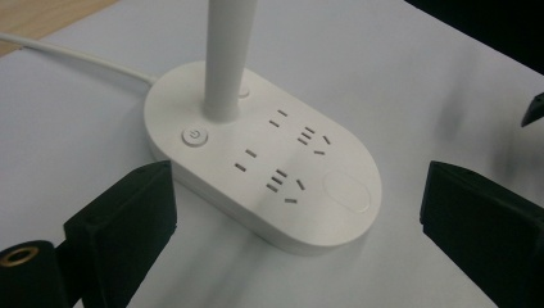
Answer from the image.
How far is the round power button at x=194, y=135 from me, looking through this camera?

~18.1cm

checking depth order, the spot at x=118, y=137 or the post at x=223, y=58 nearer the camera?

the post at x=223, y=58

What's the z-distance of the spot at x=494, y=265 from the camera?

~6.9cm

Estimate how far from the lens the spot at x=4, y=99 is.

~19.8cm

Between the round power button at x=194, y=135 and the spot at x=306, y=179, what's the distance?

~7.8cm

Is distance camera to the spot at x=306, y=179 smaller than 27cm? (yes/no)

yes

